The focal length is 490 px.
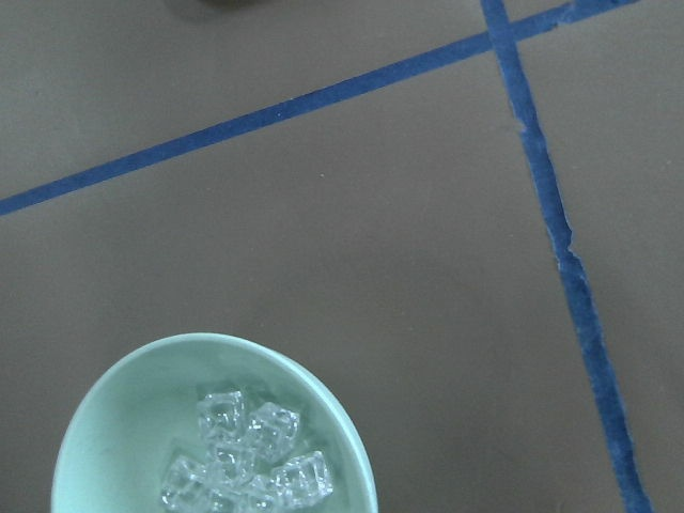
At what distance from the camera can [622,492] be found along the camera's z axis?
0.198m

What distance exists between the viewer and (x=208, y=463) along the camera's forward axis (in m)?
0.234

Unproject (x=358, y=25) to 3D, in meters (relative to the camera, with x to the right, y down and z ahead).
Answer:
(0.008, -0.118, 0.253)

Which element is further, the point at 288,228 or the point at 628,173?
the point at 288,228

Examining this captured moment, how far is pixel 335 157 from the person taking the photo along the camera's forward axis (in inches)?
9.77

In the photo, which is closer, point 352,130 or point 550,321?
point 550,321

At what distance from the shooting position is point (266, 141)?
0.260 metres

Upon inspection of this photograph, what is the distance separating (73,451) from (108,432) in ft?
0.050

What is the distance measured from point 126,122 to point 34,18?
110 mm

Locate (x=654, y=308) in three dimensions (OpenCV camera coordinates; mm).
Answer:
(128, 22, 202)

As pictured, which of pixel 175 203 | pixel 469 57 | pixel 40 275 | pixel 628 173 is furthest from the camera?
pixel 40 275

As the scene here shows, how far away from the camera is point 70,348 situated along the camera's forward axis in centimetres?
27.9

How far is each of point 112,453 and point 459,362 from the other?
160mm

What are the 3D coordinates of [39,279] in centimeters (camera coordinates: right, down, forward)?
(-18.0, 1.5, 29.1)

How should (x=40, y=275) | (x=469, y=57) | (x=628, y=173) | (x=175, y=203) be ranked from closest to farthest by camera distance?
(x=628, y=173)
(x=469, y=57)
(x=175, y=203)
(x=40, y=275)

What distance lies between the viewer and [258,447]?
0.749ft

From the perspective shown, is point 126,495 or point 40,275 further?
point 40,275

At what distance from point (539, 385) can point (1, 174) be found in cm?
33.1

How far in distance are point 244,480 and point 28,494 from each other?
0.471 feet

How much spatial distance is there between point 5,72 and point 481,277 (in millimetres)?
323

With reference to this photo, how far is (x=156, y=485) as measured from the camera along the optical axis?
0.234 m

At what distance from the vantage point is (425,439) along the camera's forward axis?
0.221 m

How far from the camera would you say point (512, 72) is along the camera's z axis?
0.750 ft
